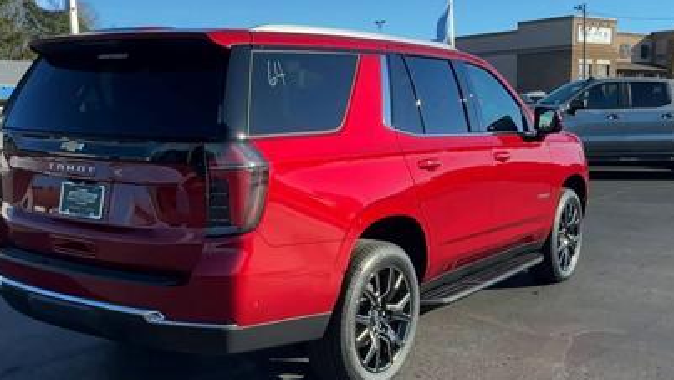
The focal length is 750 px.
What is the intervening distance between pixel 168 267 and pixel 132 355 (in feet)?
5.15

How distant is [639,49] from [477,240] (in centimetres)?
7962

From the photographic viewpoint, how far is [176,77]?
11.5 feet

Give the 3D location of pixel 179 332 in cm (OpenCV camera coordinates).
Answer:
(-70, 63, 328)

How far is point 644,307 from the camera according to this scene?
6.02 m

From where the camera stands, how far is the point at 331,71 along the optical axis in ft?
13.0

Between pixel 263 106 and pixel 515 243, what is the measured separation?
9.61 feet

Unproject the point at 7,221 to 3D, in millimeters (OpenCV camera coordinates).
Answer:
(-1796, 172, 3966)

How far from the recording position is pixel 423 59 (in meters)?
4.83

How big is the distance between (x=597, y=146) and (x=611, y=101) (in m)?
0.96

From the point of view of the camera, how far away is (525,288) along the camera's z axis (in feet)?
21.4

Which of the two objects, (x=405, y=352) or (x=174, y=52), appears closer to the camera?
(x=174, y=52)

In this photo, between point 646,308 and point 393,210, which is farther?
point 646,308

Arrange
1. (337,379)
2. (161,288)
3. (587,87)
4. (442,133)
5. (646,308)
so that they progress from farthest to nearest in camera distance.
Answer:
(587,87), (646,308), (442,133), (337,379), (161,288)

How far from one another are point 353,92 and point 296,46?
0.44 m

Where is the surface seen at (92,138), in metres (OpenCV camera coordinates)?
(-1.17, -0.25, 3.54)

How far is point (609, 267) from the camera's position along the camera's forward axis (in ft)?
24.4

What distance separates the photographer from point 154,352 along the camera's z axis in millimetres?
4695

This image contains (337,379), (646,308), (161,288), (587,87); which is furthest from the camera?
(587,87)

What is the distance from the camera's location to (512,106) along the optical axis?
5.84 m

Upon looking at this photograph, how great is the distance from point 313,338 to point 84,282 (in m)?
1.15

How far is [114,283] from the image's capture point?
3.40 metres

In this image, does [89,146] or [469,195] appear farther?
[469,195]
